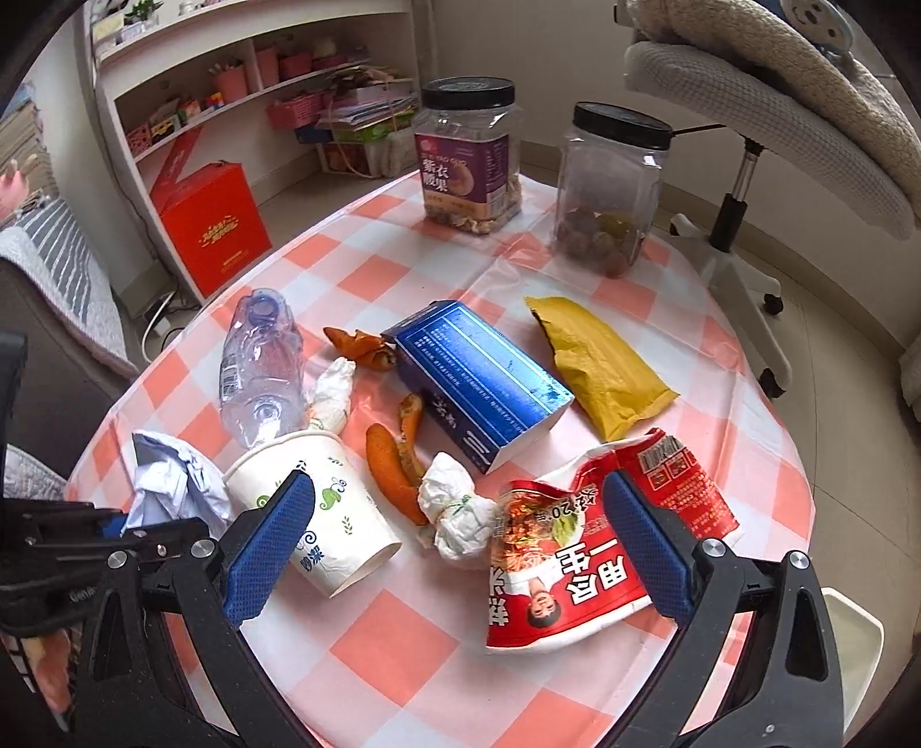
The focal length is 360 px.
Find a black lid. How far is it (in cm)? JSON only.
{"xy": [605, 120], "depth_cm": 21.7}
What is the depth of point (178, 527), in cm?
12.4
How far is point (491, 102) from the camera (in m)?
0.25
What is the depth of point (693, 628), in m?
0.04
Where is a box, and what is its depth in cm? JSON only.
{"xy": [494, 401], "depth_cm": 20.4}
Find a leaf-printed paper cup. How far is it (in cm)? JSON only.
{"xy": [346, 538], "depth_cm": 14.4}
